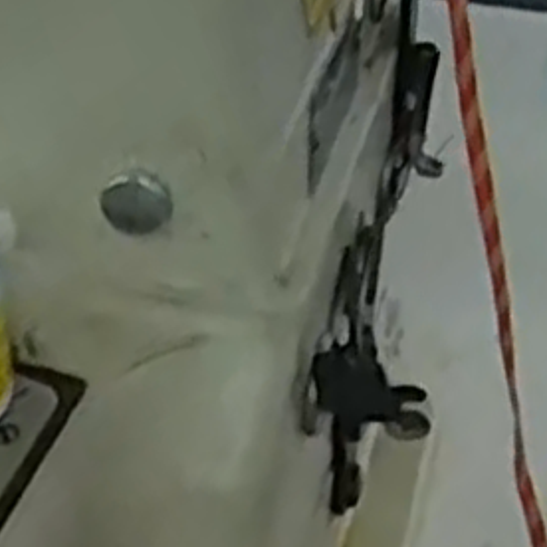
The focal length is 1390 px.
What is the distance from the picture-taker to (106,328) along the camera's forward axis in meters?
0.297

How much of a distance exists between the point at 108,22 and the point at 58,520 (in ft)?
0.321

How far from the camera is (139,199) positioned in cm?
28.8

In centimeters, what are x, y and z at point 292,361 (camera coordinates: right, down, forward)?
(0.4, 1.9, 30.0)

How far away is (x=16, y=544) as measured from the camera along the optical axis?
257 millimetres

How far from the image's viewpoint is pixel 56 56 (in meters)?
0.288

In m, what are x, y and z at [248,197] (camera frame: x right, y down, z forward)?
(-0.005, -0.016, 0.288)

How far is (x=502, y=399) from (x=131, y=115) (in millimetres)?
265

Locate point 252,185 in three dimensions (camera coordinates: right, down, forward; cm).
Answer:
(-0.4, -1.8, 28.7)

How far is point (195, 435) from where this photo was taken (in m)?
0.301

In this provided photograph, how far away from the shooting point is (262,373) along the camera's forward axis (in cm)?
29.9

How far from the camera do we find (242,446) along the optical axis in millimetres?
304

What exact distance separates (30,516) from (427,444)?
233mm

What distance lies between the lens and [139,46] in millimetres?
280

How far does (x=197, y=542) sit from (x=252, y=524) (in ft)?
0.042

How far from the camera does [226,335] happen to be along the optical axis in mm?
297
